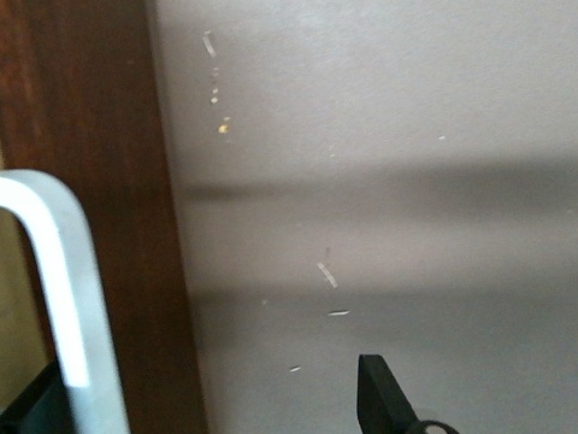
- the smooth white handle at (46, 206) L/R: left
